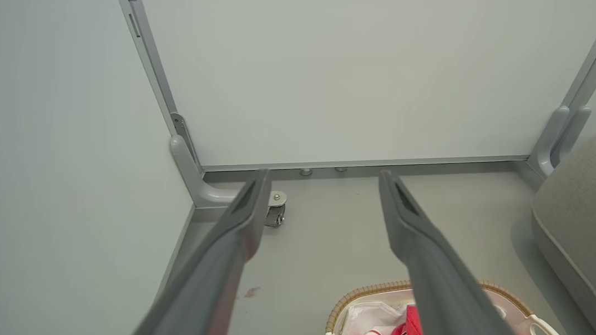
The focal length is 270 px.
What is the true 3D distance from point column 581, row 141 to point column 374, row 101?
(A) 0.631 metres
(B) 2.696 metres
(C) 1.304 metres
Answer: A
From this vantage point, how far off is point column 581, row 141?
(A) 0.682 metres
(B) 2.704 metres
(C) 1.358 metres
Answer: A
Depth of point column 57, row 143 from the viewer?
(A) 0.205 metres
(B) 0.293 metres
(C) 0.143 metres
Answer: B
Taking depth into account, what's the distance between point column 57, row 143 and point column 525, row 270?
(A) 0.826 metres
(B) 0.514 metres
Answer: A
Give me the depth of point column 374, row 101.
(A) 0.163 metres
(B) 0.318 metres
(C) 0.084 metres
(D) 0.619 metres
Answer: D
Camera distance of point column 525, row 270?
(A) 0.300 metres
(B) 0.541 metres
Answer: B
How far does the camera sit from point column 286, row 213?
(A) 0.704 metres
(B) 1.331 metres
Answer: A
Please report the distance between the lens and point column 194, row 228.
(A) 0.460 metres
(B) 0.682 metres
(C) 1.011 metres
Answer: B
